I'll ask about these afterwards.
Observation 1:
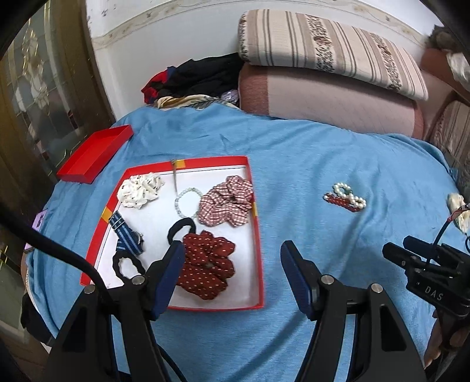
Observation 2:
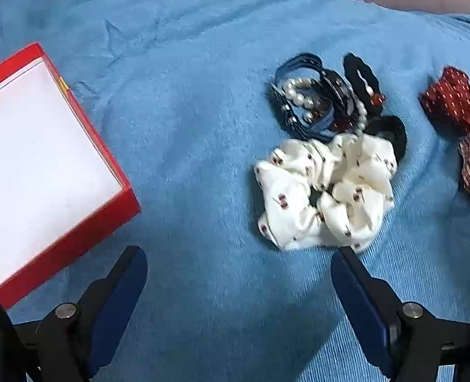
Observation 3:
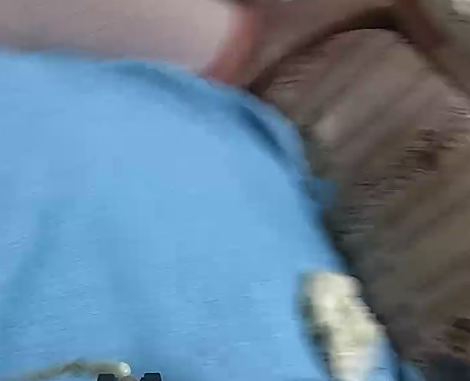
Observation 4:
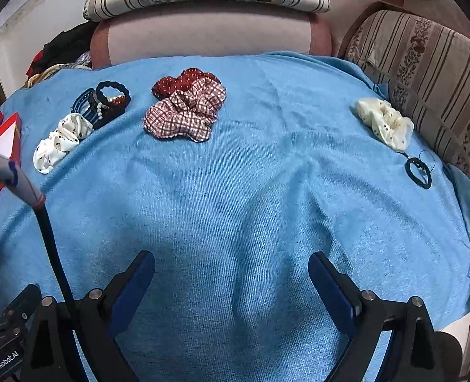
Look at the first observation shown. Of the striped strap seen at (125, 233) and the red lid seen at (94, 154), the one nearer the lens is the striped strap.
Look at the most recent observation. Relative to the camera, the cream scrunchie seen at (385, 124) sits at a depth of 23 cm.
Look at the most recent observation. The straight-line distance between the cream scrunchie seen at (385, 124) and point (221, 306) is 32 cm.
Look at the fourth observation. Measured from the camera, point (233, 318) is 10 cm away.
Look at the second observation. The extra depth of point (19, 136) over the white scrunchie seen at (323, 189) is 4 cm.
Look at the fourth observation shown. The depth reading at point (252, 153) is 20 cm.
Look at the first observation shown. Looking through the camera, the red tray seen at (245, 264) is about 22 cm away.
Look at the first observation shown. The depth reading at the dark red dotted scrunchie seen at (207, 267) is 20 cm.
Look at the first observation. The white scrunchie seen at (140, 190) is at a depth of 27 cm.
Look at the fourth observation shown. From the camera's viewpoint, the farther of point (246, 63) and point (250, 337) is point (246, 63).
